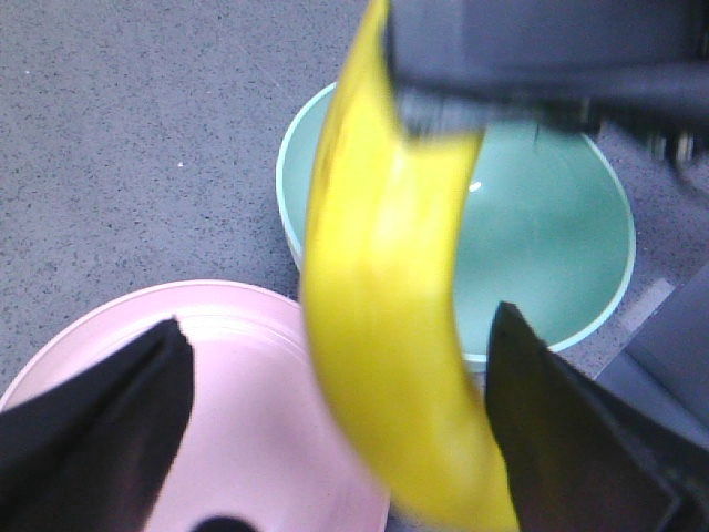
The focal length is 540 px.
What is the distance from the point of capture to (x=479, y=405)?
0.136m

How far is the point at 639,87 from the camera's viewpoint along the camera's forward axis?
11.3 cm

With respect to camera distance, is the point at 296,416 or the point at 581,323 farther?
the point at 296,416

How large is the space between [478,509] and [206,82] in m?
0.393

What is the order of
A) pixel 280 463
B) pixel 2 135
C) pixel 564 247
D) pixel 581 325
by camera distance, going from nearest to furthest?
pixel 581 325, pixel 280 463, pixel 564 247, pixel 2 135

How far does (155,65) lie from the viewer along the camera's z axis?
44.4cm

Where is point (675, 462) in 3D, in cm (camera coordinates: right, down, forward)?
(4.1, 2.8, 7.0)

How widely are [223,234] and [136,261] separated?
2.22 inches

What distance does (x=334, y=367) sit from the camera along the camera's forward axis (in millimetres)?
133

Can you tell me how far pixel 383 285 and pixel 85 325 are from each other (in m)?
0.233

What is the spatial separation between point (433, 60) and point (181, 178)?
0.303 metres

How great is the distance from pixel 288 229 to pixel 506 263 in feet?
0.514

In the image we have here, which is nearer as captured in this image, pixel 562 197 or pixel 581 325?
pixel 581 325

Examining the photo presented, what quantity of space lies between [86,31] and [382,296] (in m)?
0.443

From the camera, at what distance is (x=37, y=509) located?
67 millimetres

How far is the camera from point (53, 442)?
0.069 metres

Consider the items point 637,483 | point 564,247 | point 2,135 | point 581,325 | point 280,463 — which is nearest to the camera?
point 637,483

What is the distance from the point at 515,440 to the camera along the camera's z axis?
4.22 inches

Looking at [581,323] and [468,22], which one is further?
[581,323]

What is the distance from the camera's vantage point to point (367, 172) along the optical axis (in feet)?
0.411

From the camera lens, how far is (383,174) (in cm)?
12.4

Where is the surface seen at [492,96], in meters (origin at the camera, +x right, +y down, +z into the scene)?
(0.030, -0.031, 0.118)

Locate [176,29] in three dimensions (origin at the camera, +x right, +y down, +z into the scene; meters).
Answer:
(-0.154, -0.183, 0.472)
